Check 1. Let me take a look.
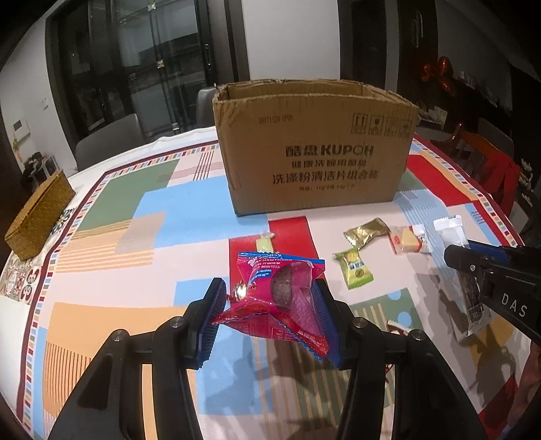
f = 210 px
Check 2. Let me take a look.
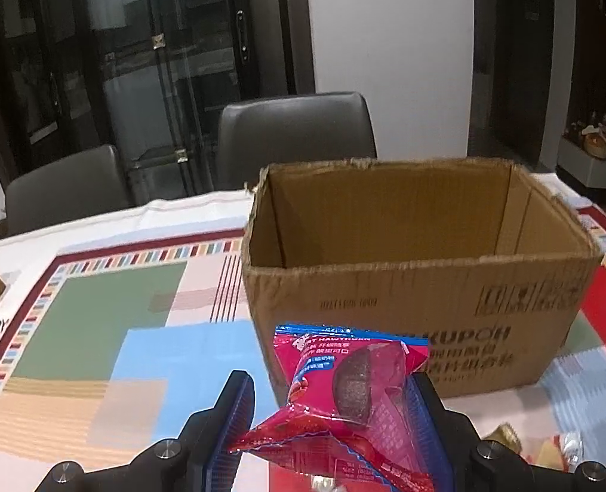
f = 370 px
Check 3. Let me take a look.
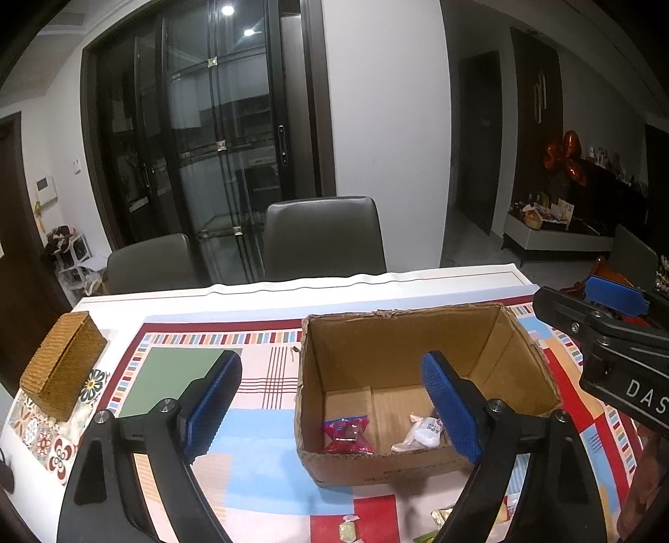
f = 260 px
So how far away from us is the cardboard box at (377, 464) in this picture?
15.6 cm.
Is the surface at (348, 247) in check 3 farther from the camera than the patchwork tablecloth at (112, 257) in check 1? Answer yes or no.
Yes.
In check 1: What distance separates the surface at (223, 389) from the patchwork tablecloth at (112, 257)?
23.5 cm.
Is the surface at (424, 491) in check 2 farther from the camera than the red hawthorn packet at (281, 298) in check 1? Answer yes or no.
No.
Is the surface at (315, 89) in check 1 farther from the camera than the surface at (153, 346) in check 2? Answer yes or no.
No.
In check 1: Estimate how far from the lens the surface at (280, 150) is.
20.5 cm.
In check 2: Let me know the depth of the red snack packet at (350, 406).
8.6 cm.
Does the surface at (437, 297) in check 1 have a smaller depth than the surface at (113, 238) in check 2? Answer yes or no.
Yes.
